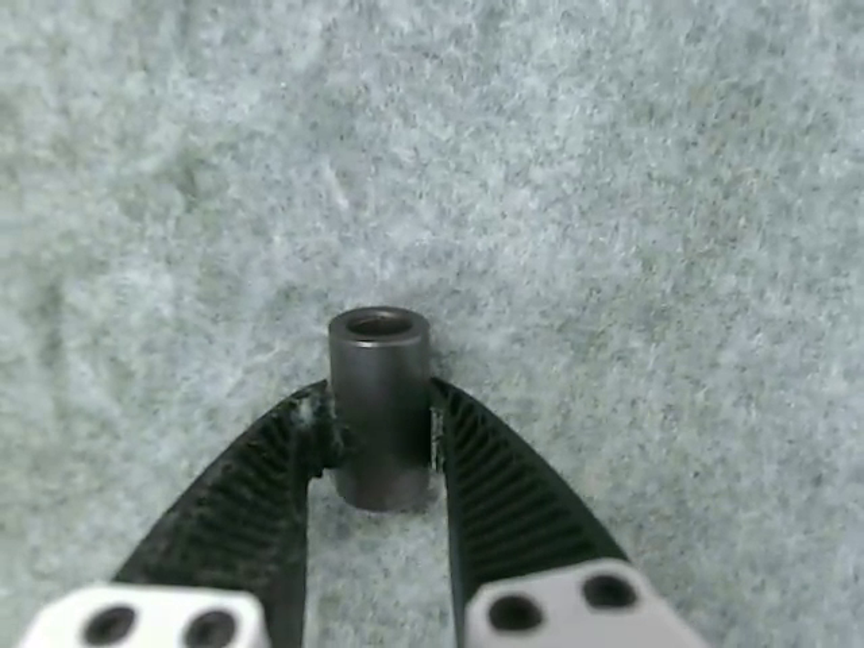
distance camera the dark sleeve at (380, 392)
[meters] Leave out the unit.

0.108

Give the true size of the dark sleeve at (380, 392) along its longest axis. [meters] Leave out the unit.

0.039

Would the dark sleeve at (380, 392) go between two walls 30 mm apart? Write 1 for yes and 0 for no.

1

